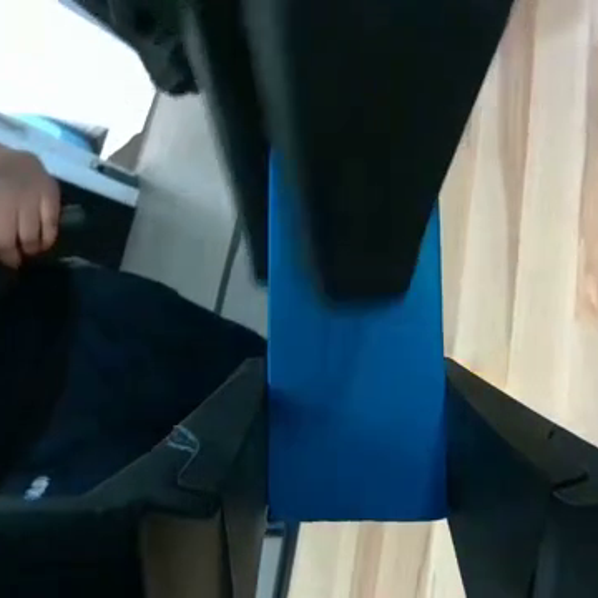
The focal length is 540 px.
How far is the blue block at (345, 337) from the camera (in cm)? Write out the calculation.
Real span ≈ 2.8 cm
Opposite edges: (269, 337), (441, 337)
Span in pixels = 441 − 269 = 172 px
Distance = focal length × real span ÷ span in pixels = 540 × 2.8 ÷ 172 = 8.8 cm
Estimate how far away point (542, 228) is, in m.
0.390
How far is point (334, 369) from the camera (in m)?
0.089
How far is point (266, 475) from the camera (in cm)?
8.7
